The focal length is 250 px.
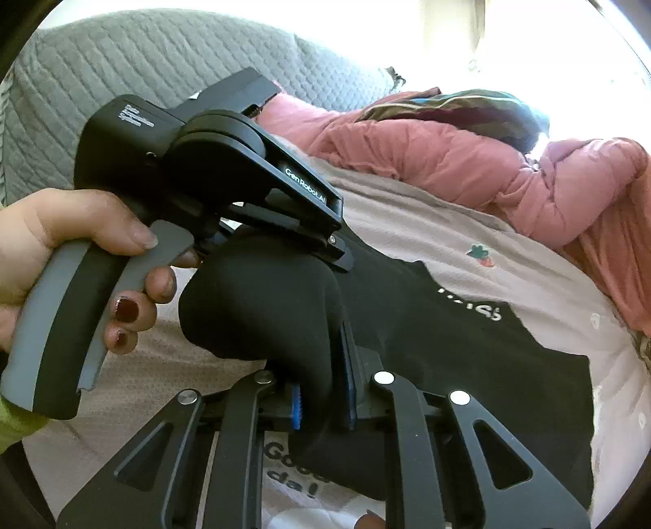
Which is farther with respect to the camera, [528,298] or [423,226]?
[423,226]

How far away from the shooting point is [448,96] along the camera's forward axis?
1.575 ft

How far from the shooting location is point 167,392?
0.132m

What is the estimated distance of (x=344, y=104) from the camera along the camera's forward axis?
103.3 centimetres

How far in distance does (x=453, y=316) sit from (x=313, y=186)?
205mm

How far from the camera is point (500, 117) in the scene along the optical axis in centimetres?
39.4

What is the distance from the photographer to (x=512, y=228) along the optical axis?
1.281 feet

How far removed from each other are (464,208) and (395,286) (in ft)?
0.963

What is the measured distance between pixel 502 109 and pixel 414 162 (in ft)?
0.929

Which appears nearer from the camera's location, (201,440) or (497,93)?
(201,440)

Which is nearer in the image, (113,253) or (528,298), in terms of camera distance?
(113,253)

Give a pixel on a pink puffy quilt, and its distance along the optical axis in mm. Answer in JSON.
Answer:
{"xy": [488, 171], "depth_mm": 394}

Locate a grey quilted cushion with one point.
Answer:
(122, 61)

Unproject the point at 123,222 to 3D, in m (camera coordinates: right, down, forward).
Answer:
(-0.072, -0.016, 0.068)

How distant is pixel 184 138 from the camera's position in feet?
0.203

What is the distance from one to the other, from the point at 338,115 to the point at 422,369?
81.5 cm

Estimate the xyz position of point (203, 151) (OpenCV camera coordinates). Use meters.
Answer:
(-0.038, -0.036, 0.065)

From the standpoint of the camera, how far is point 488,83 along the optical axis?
125.8cm

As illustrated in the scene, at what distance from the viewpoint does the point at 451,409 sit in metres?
0.060
